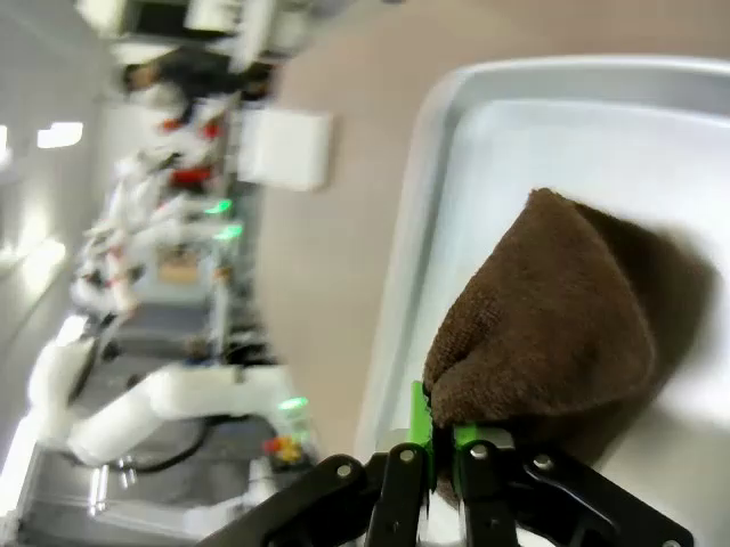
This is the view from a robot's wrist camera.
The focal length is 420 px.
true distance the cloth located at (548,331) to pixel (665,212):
0.106 m
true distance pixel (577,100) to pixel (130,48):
5.824 m
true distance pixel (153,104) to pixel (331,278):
5.533 m
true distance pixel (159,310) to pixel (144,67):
4.158 m
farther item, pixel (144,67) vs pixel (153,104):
Pixel (153,104)
